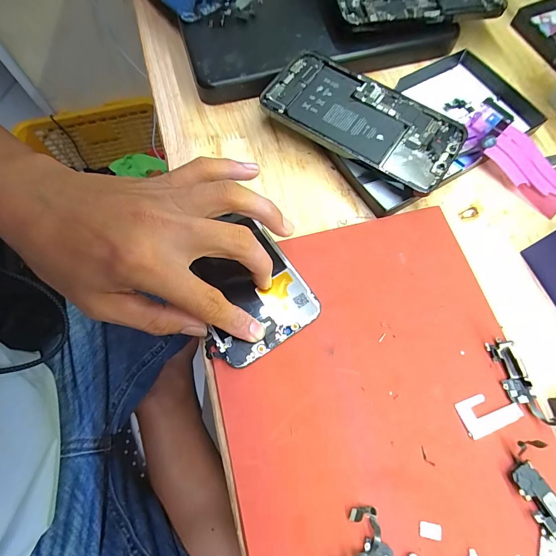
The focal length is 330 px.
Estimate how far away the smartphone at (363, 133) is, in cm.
26.2
